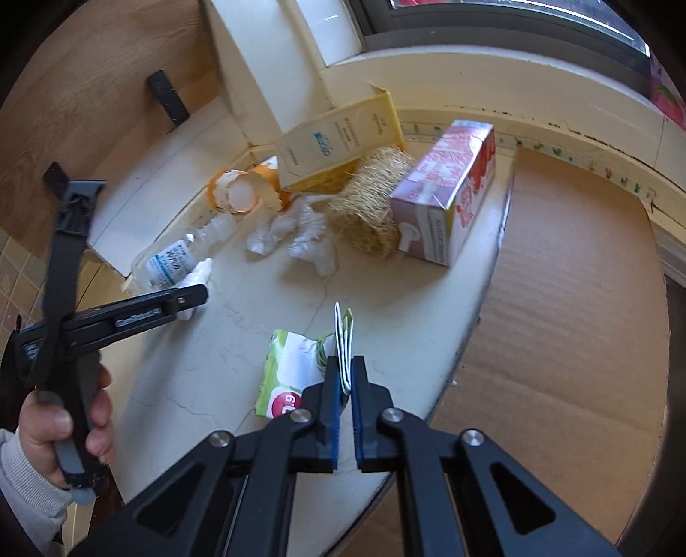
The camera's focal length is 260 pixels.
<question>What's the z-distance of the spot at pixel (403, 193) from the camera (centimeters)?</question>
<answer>Around 14.4 centimeters.</answer>
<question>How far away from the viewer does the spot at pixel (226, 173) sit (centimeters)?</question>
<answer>Around 26.8 centimeters.</answer>
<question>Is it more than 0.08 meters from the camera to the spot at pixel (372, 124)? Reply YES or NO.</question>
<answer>YES.</answer>
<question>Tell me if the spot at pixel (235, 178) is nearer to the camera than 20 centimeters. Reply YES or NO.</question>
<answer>NO.</answer>
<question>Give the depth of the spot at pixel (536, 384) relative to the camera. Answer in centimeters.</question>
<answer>Around 10.4 centimeters.</answer>
